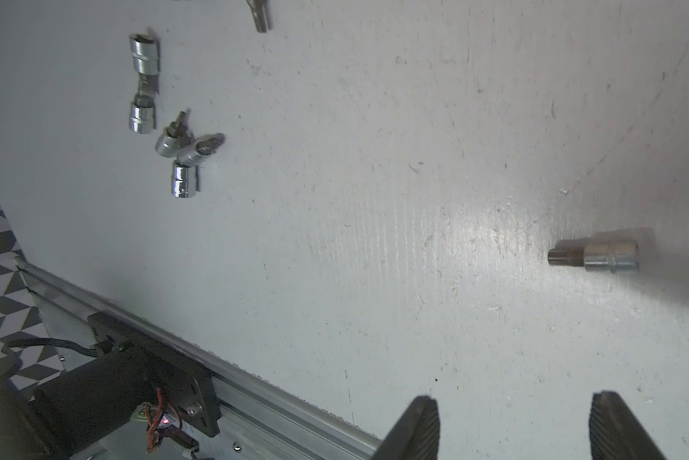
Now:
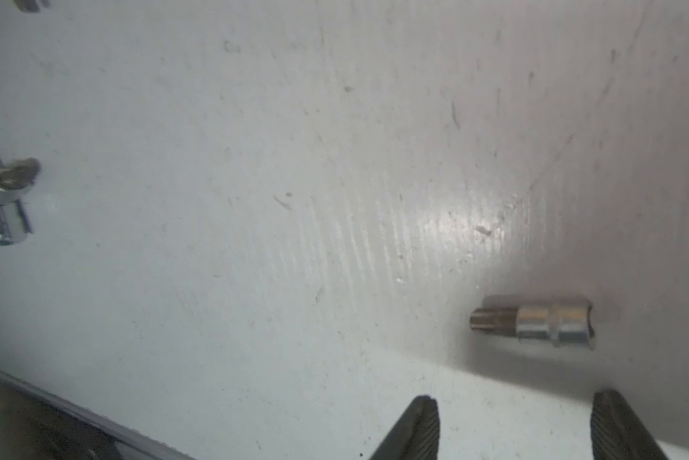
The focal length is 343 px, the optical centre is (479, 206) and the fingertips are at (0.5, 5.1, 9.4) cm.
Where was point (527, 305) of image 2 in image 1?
[591, 245]
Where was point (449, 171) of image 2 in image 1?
[544, 148]
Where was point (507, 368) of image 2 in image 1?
[569, 297]
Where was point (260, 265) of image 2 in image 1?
[385, 216]
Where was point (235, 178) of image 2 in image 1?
[381, 150]
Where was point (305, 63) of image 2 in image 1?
[452, 72]
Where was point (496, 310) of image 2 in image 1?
[567, 248]
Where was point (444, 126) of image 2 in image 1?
[545, 117]
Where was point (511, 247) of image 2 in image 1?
[582, 203]
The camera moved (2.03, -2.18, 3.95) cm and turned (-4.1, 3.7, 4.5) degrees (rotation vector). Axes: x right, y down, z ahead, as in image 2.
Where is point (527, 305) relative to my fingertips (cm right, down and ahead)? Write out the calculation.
In image 1: (591, 245)
Lens distortion: small
With the camera's turn undone = (591, 245) rotated by (4.1, -3.7, -4.5) degrees = (568, 212)
Disparity in y = 212 - 305 = -93 px
Pixels from centre = 212 - 206 = 6 px
Depth = (focal length * move down - pixels from centre * move ahead) / disparity = (343 * (-2.18) - 6 * 3.95) / (-93) = (-747.74 - 23.7) / (-93) = -771.44 / (-93) = 8.3 cm
Right of the camera ~ 1.2 cm
Down from the camera ~ 2.2 cm
Offset = (right, down, depth) - fingertips = (1.2, 2.2, 8.3) - (0.5, 5.1, 9.4) = (0.7, -2.9, -1.1) cm
Between the fingers? no
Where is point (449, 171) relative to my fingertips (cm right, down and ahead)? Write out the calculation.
In image 1: (544, 148)
Lens distortion: small
With the camera's turn undone = (544, 148) rotated by (4.1, -3.7, -4.5) degrees = (516, 119)
Disparity in x = 516 - 449 = 67 px
Pixels from centre = 516 - 479 = 37 px
Depth = (focal length * move right - pixels from centre * move ahead) / disparity = (343 * 2.03 - 37 * 3.95) / 67 = (696.29 - 146.15) / 67 = 550.14 / 67 = 8.2 cm
Right of the camera = (x - centre x) * depth / focal length = (449 - 479) * 8.2 / 343 = -0.7 cm
Down from the camera = (y - centre y) * depth / focal length = (171 - 206) * 8.2 / 343 = -0.8 cm
Offset = (right, down, depth) - fingertips = (-0.7, -0.8, 8.2) - (0.5, 5.1, 9.4) = (-1.2, -5.9, -1.2) cm
Between the fingers? no
